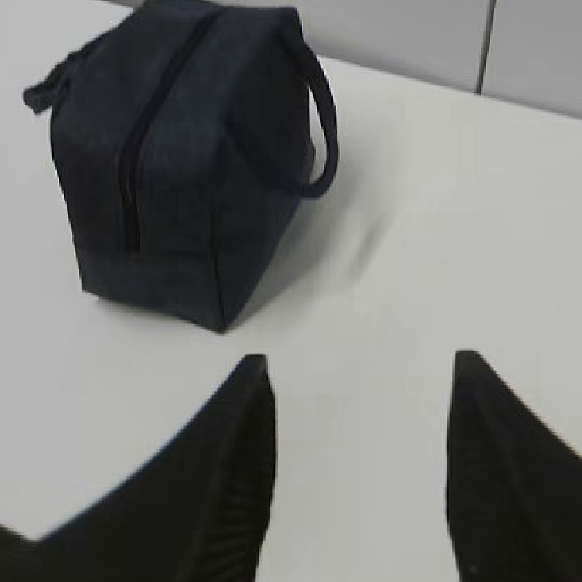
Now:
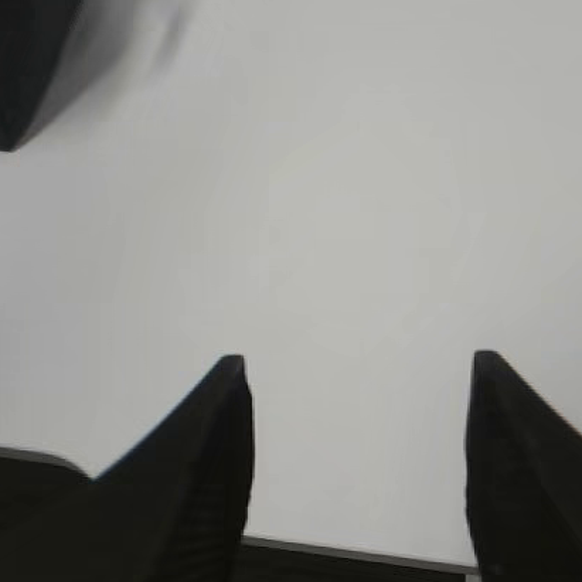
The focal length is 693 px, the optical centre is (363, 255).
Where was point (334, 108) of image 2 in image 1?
[495, 343]
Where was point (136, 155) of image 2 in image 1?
[318, 358]
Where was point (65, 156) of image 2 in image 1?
[263, 348]
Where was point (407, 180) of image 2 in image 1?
hidden
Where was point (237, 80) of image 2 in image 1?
[414, 297]
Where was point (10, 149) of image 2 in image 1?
[224, 331]
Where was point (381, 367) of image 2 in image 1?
out of view
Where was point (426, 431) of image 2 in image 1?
out of view
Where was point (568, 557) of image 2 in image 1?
on the gripper
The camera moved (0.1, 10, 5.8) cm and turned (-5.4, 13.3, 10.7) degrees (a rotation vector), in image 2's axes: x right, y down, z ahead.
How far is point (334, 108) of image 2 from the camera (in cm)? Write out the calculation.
Match in image 1: (495, 343)
Lens distortion: small
Corrected for the turn = (495, 343) rotated by (5.4, -13.3, -10.7) degrees = (341, 266)
Parallax in y = 266 - 108 = 158 px
Pixels from centre = 266 - 255 = 11 px
Depth = (focal length · move down - pixels from centre · move ahead) / parallax = (693 · 10 - 11 · 5.8) / 158 = (6930 - 63.8) / 158 = 6866.2 / 158 = 43.5 cm
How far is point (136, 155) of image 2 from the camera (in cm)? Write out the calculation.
Match in image 1: (318, 358)
Lens distortion: small
Corrected for the turn = (318, 358) rotated by (5.4, -13.3, -10.7) degrees = (168, 317)
Parallax in y = 317 - 155 = 162 px
Pixels from centre = 317 - 255 = 62 px
Depth = (focal length · move down - pixels from centre · move ahead) / parallax = (693 · 10 - 62 · 5.8) / 162 = (6930 - 359.6) / 162 = 6570.4 / 162 = 40.6 cm
